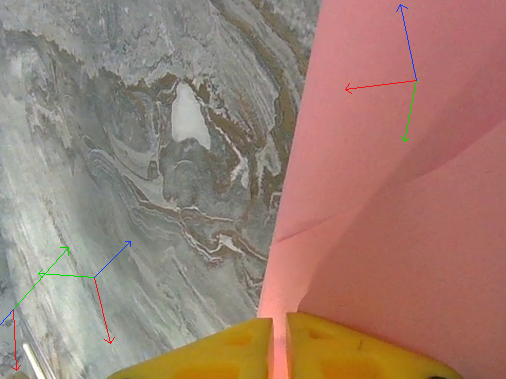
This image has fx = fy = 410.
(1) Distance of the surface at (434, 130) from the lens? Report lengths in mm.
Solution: 59 millimeters
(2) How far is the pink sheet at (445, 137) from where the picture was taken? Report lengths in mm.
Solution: 58 millimeters
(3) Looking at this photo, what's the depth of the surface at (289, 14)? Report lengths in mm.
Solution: 79 millimeters
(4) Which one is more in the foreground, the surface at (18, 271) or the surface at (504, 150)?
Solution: The surface at (504, 150)
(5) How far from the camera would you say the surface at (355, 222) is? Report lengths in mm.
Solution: 75 millimeters
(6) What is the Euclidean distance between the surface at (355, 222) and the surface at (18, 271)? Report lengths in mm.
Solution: 547 millimeters
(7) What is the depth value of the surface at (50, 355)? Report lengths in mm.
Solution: 453 millimeters
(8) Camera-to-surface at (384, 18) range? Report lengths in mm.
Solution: 62 millimeters
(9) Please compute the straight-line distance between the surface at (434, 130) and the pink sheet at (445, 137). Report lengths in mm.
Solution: 2 millimeters
